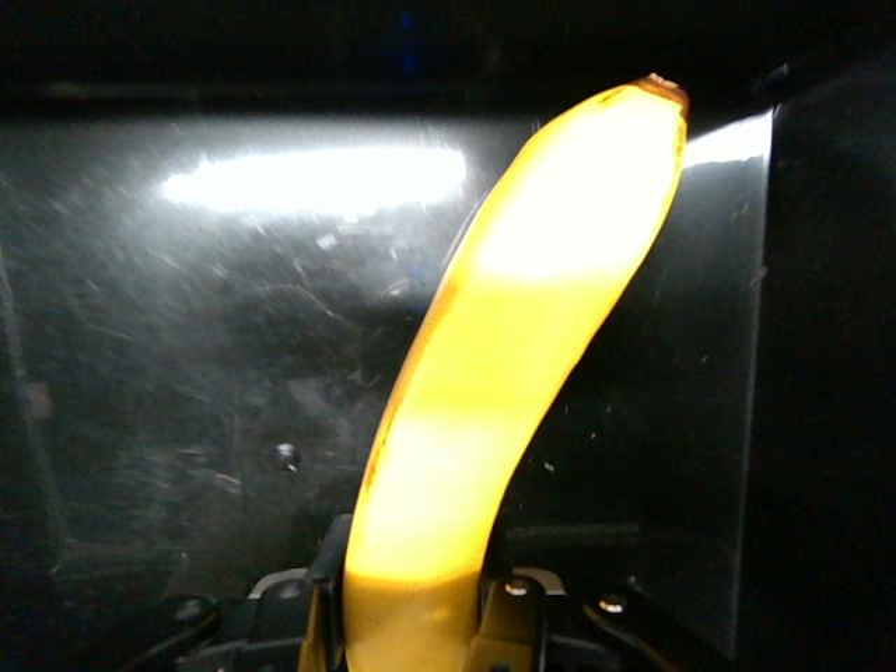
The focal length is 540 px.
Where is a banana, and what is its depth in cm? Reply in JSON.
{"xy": [564, 230], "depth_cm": 10.3}
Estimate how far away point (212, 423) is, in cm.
16.7
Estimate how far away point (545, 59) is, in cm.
14.5
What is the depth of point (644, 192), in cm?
10.3
